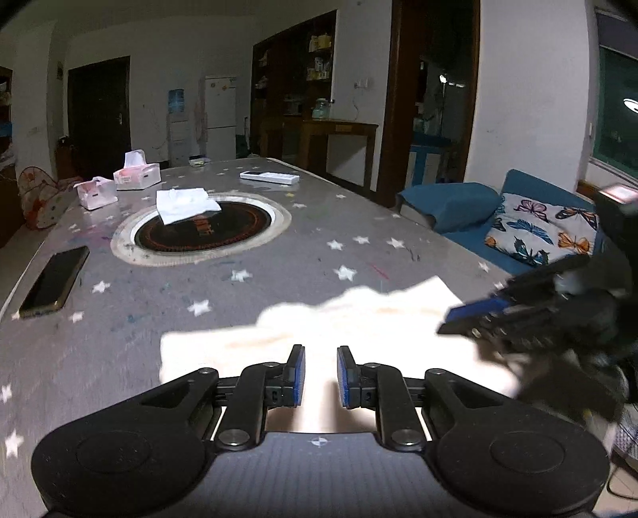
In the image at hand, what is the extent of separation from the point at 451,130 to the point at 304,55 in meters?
2.18

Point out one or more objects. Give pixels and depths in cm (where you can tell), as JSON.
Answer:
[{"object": "phone", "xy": [56, 281]}, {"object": "butterfly cushion", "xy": [538, 231], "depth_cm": 116.7}, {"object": "remote", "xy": [269, 177], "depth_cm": 69.8}, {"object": "round hotplate", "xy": [201, 233], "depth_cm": 44.1}, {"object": "grey star-patterned table", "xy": [279, 271], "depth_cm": 34.5}, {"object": "folded white cloth", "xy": [186, 203], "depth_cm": 54.0}]

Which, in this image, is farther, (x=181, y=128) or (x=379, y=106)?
(x=181, y=128)

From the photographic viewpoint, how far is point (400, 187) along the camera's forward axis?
8.842ft

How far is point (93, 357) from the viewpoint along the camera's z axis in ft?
0.67

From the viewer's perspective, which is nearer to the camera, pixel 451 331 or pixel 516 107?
pixel 451 331

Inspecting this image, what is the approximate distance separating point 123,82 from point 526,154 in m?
5.07

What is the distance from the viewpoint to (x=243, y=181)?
2.345 feet

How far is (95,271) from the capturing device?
321 mm

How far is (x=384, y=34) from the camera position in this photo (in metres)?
1.89

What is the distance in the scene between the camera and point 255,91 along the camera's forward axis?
4085 mm

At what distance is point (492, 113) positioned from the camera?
4.853ft

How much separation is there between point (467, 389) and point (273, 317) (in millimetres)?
194

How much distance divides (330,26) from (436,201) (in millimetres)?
2842

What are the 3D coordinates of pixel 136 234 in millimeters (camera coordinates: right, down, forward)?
(-312, -78, 430)

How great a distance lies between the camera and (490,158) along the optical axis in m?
1.62

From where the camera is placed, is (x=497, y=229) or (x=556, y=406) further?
(x=497, y=229)

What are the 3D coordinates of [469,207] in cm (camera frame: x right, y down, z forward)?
(73.1, -35.7, 130.1)
